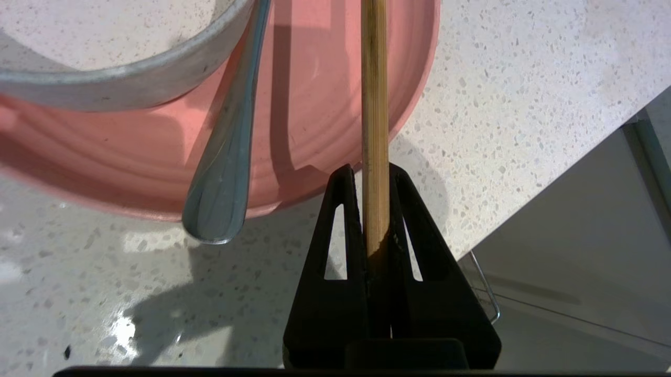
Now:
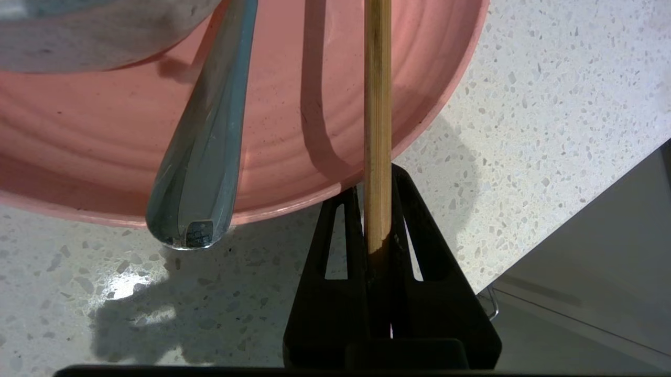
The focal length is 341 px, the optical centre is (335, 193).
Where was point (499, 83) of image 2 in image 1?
[451, 87]
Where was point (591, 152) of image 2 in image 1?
[542, 142]
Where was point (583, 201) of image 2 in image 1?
[539, 185]
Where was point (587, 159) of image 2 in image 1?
[539, 149]
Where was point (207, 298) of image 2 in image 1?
[209, 271]
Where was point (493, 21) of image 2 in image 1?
[440, 37]
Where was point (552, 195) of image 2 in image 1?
[510, 180]
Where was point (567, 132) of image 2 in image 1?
[518, 126]
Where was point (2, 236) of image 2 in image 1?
[49, 221]
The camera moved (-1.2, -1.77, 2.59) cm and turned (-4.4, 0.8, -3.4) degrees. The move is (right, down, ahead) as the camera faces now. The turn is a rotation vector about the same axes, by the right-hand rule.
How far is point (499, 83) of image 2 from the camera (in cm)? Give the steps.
In image 1: (451, 87)
Lens distortion: small
Without the rotation = (451, 87) rotated by (4.4, -0.8, 3.4) degrees = (456, 65)
Parallax in x = 456 - 499 = -43 px
Pixels from centre = 456 - 335 = 121 px
Depth = (focal length * move right - pixels from centre * move ahead) / parallax = (341 * (-1.2) - 121 * 2.59) / (-43) = (-409.2 - 313.39) / (-43) = -722.59 / (-43) = 16.8 cm
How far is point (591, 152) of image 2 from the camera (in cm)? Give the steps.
In image 1: (542, 142)
Lens distortion: small
Without the rotation = (542, 142) rotated by (4.4, -0.8, 3.4) degrees = (542, 128)
Parallax in x = 542 - 591 = -49 px
Pixels from centre = 542 - 335 = 207 px
Depth = (focal length * move right - pixels from centre * move ahead) / parallax = (341 * (-1.2) - 207 * 2.59) / (-49) = (-409.2 - 536.13) / (-49) = -945.33 / (-49) = 19.3 cm
